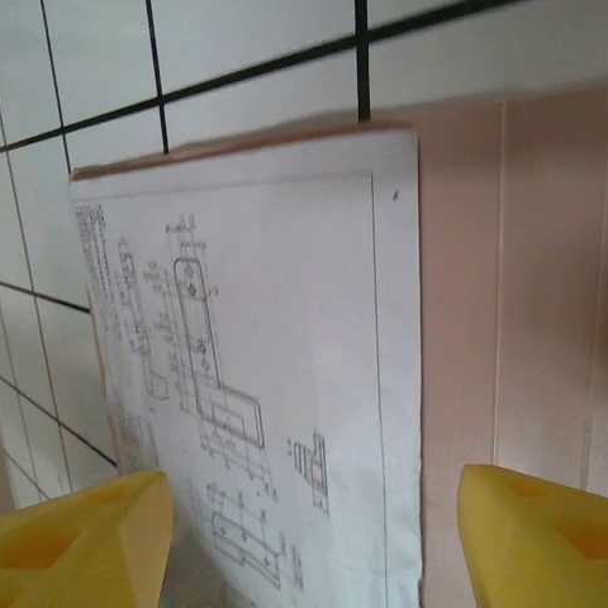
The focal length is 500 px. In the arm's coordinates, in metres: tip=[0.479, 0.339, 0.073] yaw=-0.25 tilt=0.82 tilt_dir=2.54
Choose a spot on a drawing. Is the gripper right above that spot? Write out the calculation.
Drawing: at (137, 328)
Where the gripper would land: (455, 409)
Error right in the image ≈ -0.174 m
Error up in the image ≈ -0.007 m (as if seen from straight overhead; perspective puts the point's pixel above the landing spot)
Image right, in the arm's axes = (cos(yaw), sin(yaw)) = (cos(-0.25), sin(-0.25)) = (0.969, -0.247)
Image up, in the arm's axes = (-sin(yaw), cos(yaw)) = (0.247, 0.969)
Move = error right * image right + error up * image up = -0.174 * (0.969, -0.247) + (-0.007) * (0.247, 0.969) = (-0.170, 0.036) m
Goal = tip + move = (0.479, 0.339) + (-0.170, 0.036) = (0.309, 0.375) m
Distance to move = sqrt((-0.170)^2 + 0.036^2) = 0.174 m
Lined up (within 0.02 m)? 0.174 >= 0.02, so no
